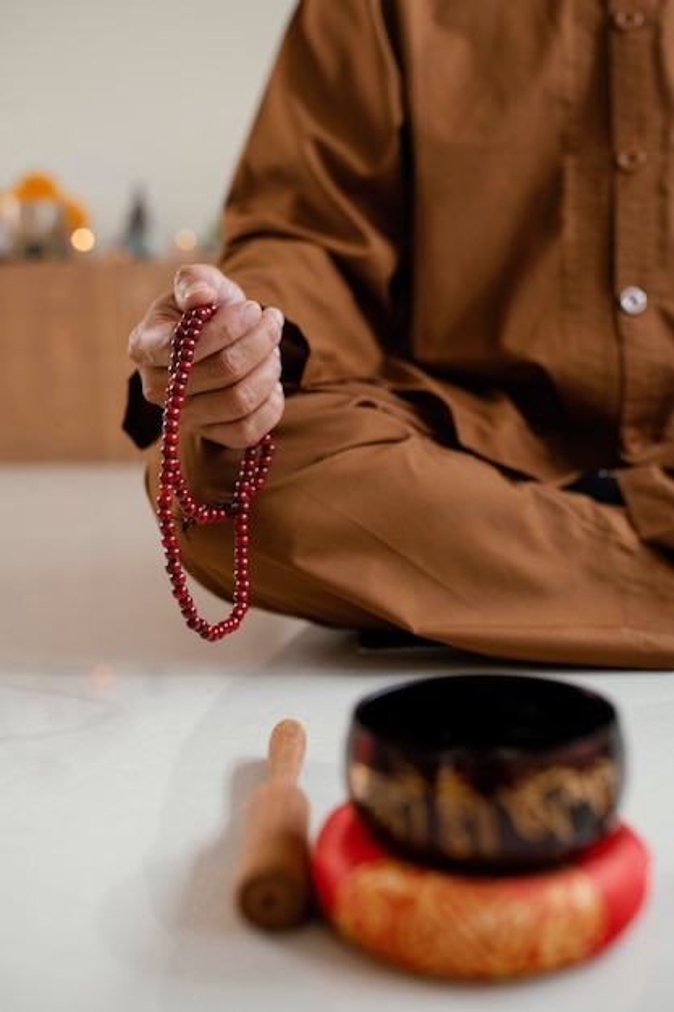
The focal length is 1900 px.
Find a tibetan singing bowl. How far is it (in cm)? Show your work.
Position in the image: (487, 771)
Endpoints: (348, 768), (623, 775)
Size in pixels = sqrt((623 - 348)^2 + (775 - 768)^2) = 275 px
Real size: about 12.0 cm
Depth = focal length * real size / size in pixels = 1900 * 12.0 / 275 = 82.9 cm
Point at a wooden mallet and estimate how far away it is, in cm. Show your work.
Position in the image: (277, 839)
Endpoints: (269, 930), (286, 720)
Size in pixels = sqrt((286 - 269)^2 + (930 - 720)^2) = 211 px
Real size: about 9.9 cm
Depth = focal length * real size / size in pixels = 1900 * 9.9 / 211 = 89.1 cm
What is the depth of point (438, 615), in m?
1.33
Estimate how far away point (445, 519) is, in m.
1.33
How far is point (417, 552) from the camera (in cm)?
132.8
